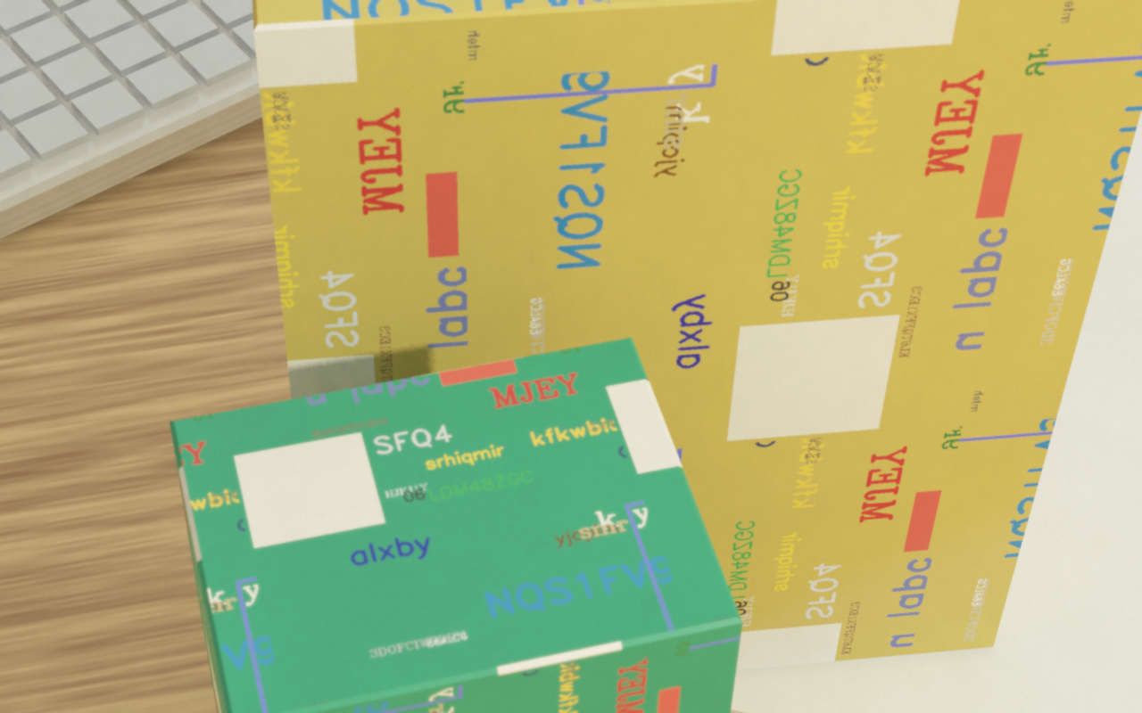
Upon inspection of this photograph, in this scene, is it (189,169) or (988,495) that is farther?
(189,169)

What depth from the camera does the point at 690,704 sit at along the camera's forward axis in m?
0.393

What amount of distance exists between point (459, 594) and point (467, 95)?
98 millimetres

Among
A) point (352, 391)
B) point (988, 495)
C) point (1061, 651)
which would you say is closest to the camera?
point (352, 391)

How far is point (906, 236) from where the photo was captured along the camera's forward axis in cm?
46.5

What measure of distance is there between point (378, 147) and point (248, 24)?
11.86 inches

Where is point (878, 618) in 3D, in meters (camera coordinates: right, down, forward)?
(0.076, 0.065, 0.566)

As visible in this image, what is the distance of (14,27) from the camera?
0.714 m

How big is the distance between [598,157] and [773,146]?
1.35 inches

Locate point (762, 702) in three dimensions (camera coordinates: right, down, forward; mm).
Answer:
(48, 86, 569)

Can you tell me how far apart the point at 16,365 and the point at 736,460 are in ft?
0.762

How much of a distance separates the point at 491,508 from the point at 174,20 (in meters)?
0.367

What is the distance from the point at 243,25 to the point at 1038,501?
28.8 cm

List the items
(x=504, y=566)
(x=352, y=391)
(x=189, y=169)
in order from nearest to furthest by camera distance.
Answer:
(x=504, y=566) < (x=352, y=391) < (x=189, y=169)

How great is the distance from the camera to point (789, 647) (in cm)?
57.0

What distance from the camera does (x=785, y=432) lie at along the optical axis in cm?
50.7

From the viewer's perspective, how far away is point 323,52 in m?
0.411

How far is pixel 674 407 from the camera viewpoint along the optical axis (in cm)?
49.6

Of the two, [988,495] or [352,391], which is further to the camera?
[988,495]

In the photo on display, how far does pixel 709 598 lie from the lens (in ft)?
1.251

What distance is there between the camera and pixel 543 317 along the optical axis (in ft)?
1.542

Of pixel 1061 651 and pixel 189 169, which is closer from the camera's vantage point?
pixel 1061 651

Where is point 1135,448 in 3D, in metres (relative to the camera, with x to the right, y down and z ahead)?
(0.155, 0.025, 0.628)
